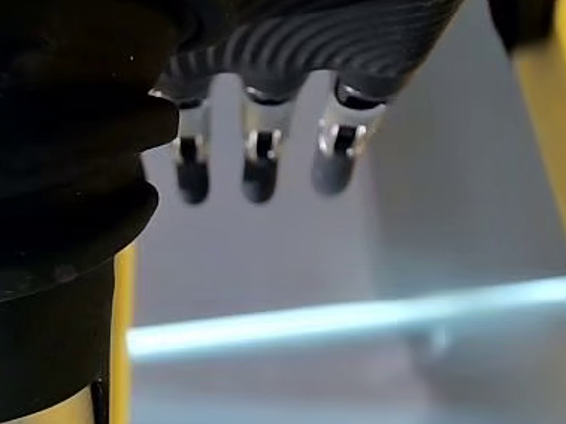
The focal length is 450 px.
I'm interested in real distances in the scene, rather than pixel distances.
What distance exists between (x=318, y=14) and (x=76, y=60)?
0.06 m

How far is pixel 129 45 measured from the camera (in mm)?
59

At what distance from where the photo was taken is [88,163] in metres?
0.06

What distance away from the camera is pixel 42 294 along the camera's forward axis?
0.06 m

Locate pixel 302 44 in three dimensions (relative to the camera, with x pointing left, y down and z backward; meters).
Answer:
(-0.004, -0.035, -0.100)

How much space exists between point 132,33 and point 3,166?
24 millimetres

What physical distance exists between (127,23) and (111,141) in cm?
1.5

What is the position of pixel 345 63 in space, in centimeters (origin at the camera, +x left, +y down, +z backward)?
(-1.4, -3.4, -11.0)

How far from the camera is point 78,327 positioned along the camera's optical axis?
0.07 m

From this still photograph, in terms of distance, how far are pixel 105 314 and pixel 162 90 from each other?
0.06 meters

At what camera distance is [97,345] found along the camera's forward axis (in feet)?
0.26

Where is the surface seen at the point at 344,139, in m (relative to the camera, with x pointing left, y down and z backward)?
(-0.021, -0.026, -0.174)

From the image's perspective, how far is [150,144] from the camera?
0.07 meters

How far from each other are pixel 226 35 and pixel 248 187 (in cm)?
13.3

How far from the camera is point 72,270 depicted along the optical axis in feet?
0.20

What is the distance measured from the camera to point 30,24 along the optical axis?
1.77 inches

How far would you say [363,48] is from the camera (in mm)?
105
